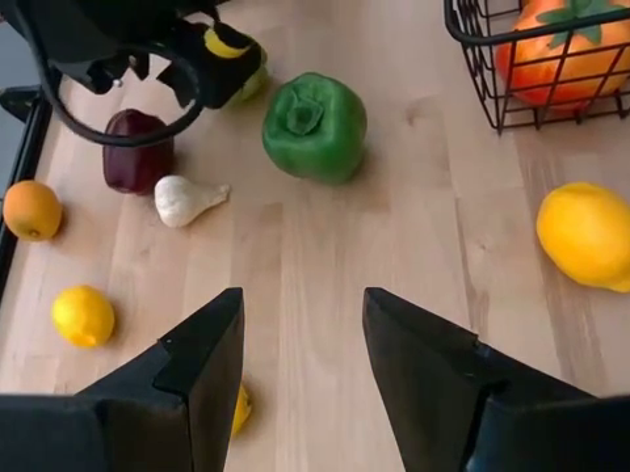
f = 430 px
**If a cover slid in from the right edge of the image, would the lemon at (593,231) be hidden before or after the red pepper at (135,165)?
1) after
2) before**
2

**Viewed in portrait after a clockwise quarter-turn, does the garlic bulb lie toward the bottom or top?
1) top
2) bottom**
1

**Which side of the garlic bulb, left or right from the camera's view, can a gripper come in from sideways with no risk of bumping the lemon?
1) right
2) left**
2

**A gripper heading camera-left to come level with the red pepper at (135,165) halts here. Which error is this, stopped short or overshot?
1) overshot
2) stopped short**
2

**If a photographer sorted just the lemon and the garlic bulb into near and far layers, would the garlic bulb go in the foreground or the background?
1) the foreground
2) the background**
2

